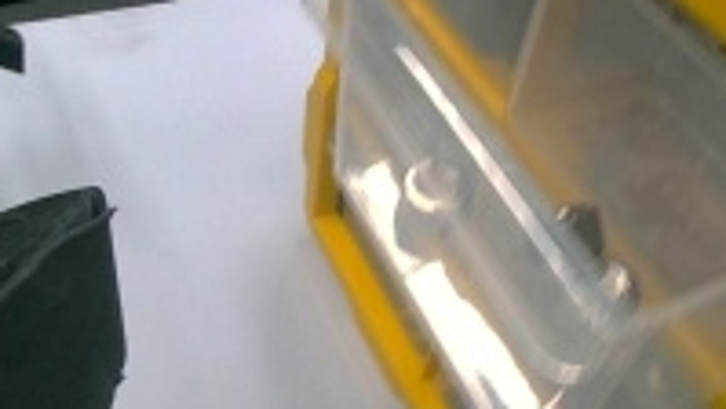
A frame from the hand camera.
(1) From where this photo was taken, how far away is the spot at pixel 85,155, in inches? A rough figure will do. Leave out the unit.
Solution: 21
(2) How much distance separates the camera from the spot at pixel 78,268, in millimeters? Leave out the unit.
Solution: 83
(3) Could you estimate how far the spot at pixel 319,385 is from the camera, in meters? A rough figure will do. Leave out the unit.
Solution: 0.44
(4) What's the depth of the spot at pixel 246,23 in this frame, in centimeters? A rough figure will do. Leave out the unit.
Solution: 64
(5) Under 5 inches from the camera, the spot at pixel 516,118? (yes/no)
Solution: No.
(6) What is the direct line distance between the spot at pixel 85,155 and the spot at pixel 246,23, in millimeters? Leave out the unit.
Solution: 177
